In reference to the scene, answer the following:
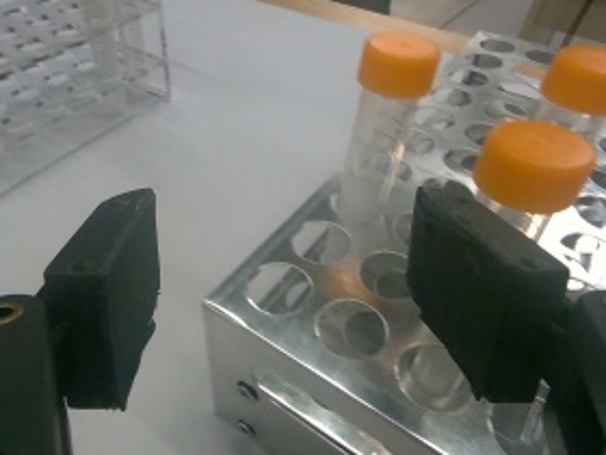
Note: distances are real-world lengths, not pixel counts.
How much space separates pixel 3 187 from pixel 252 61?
22.7 centimetres

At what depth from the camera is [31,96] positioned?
0.249 meters

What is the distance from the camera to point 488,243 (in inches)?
3.22

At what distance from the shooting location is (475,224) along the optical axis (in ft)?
0.291

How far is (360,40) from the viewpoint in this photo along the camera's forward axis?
0.442 meters

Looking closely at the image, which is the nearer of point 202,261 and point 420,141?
point 420,141

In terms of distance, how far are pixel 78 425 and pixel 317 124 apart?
242 mm

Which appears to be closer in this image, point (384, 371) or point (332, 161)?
point (384, 371)

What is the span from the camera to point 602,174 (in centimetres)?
18.9

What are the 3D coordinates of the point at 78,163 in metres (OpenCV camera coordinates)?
(-0.142, -0.041, 0.284)

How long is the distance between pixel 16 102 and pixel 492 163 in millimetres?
248

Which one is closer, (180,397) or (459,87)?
(180,397)

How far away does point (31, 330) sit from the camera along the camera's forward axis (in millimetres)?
62

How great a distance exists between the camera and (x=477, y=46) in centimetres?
27.1

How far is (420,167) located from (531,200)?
87 millimetres

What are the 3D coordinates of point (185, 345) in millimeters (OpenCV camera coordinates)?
(-52, 52, 203)

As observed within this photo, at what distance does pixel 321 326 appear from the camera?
13.2 cm

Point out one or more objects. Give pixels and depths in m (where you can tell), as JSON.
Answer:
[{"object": "white table", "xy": [247, 98], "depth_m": 0.354}, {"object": "clear plastic rack", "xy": [9, 98]}, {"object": "metal rack", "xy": [312, 399], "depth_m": 0.138}]
